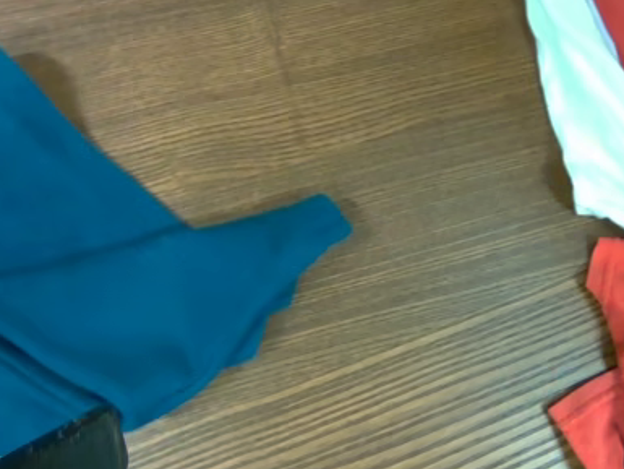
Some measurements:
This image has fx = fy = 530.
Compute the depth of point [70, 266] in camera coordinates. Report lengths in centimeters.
29.2 centimeters.

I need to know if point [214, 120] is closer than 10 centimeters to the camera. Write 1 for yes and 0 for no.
0

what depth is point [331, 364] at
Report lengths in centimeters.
Maybe 29.1 centimeters.

